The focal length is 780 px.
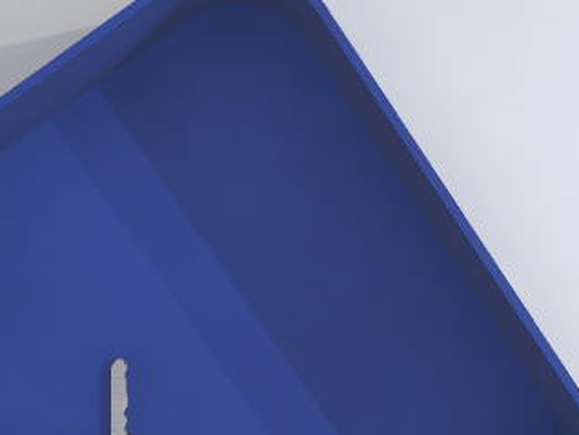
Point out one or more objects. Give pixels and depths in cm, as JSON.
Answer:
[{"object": "bin", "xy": [232, 326], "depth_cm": 29.3}]

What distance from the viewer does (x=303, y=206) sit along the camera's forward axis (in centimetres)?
29.2

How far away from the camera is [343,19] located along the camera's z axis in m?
0.291

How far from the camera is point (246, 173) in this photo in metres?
0.290

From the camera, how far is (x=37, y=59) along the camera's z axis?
0.288m

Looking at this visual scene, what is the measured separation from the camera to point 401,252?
29.4 cm

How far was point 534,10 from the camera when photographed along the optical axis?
11.56 inches

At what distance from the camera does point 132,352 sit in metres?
0.293
